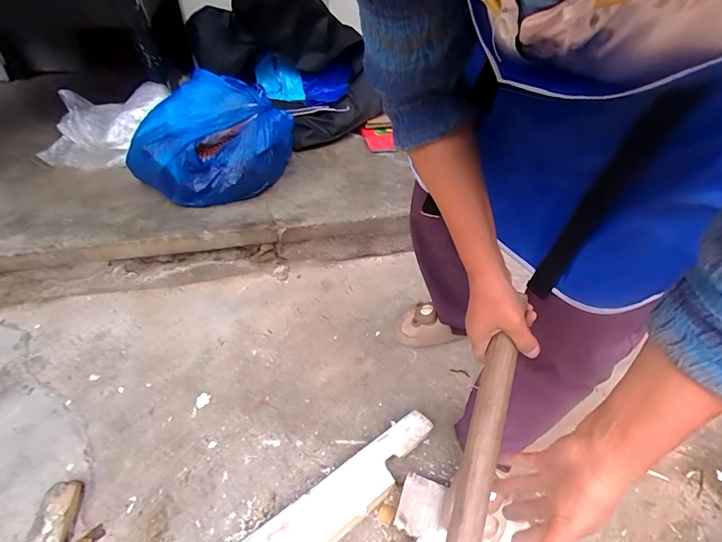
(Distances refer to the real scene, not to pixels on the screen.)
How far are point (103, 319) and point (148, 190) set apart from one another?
14.72 inches

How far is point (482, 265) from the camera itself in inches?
15.73

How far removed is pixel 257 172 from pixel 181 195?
0.208m

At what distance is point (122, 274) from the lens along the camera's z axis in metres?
1.027

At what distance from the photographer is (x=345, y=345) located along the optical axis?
0.972m

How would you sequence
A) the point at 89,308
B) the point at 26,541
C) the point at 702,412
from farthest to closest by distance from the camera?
the point at 89,308 → the point at 26,541 → the point at 702,412

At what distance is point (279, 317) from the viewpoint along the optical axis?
101.8cm

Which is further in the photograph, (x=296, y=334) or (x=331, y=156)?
(x=331, y=156)

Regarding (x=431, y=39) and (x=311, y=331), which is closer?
(x=431, y=39)

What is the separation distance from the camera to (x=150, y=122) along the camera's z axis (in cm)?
98.5

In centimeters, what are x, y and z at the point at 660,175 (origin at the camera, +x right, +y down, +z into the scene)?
(29.0, -9.2, 37.8)

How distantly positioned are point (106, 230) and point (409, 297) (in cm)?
81.5

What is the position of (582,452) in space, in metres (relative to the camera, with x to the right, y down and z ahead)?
(0.191, 0.157, 0.337)

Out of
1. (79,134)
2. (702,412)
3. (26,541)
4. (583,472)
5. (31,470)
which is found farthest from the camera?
(79,134)

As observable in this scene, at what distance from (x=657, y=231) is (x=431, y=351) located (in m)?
0.627

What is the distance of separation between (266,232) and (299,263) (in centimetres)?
15.5

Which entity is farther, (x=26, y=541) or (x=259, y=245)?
(x=259, y=245)

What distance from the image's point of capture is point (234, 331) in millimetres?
986

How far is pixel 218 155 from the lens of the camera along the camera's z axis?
1.053 m

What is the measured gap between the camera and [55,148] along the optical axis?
1151 millimetres

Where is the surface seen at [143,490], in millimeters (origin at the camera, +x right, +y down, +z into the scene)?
(-402, 405, 720)

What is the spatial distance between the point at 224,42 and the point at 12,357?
3.711 feet

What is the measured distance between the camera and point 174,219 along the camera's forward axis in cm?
103.0
